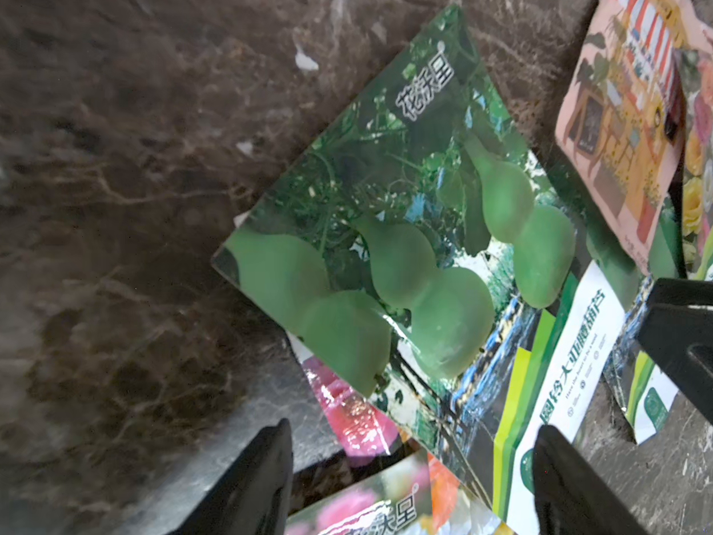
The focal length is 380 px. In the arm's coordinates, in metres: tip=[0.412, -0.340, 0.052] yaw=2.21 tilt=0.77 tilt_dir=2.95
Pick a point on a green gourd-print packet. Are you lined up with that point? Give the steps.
Green gourd-print packet: pixel (413, 248)
Spot straight below the gripper: (346, 401)
Gap right in the image ≈ 0.023 m
Gap up in the image ≈ 0.046 m
Image right, in the arm's axes = (cos(yaw), sin(yaw)) = (cos(2.21), sin(2.21)) = (-0.597, 0.803)
Image up, in the arm's axes = (-sin(yaw), cos(yaw)) = (-0.803, -0.597)
Move = gap right * image right + gap up * image up = 0.023 * (-0.597, 0.803) + 0.046 * (-0.803, -0.597) = (-0.051, -0.009) m
Target = tip + move = (0.412, -0.340) + (-0.051, -0.009) = (0.361, -0.349) m
Length of the move = sqrt((-0.051)^2 + (-0.009)^2) = 0.052 m
Lined up (within 0.02 m)? 0.052 >= 0.02, so no
